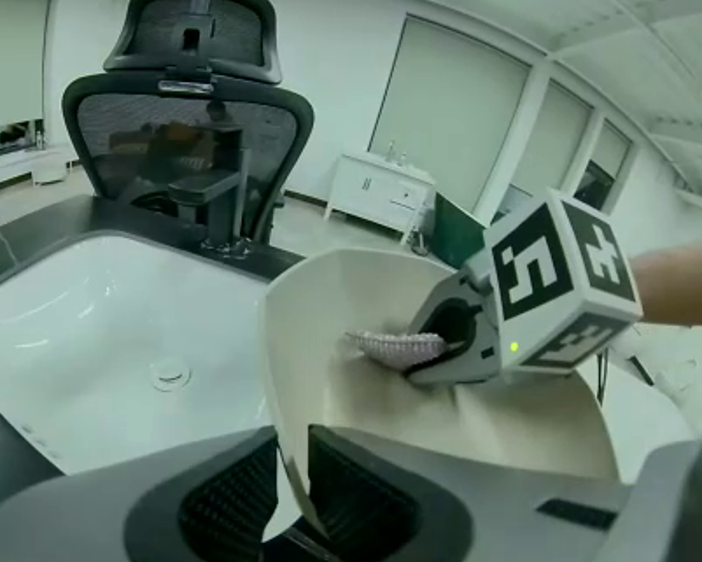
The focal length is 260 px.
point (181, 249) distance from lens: 33.3cm
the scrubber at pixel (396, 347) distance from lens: 22.4cm
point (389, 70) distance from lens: 270.7cm
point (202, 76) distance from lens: 33.3cm
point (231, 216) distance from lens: 33.4cm
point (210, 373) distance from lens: 31.2cm
